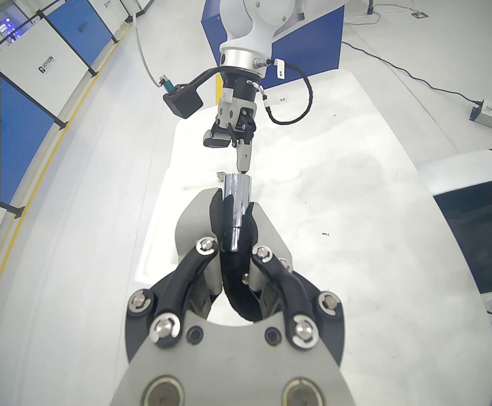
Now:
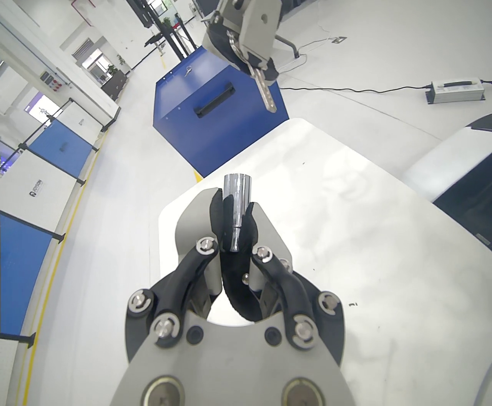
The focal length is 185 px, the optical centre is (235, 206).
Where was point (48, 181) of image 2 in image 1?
[60, 61]
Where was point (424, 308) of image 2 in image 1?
[380, 252]
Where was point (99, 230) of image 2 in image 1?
[104, 128]
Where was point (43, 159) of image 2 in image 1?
[59, 35]
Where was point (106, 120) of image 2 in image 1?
[134, 10]
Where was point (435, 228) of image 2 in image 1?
[417, 202]
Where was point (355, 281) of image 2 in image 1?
[335, 219]
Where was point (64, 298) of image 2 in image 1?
[58, 182]
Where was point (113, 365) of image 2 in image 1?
[96, 249]
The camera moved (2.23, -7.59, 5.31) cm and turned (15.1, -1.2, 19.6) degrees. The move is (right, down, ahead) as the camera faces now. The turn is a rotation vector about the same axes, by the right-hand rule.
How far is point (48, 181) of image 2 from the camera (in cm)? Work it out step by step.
Same point in image 1: (60, 61)
Lens distortion: too large to triangulate
Depth by eye ~ 303.2 cm
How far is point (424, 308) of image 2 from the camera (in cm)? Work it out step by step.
Same point in image 1: (380, 252)
Lens distortion: too large to triangulate
Depth by eye ~ 23.3 cm
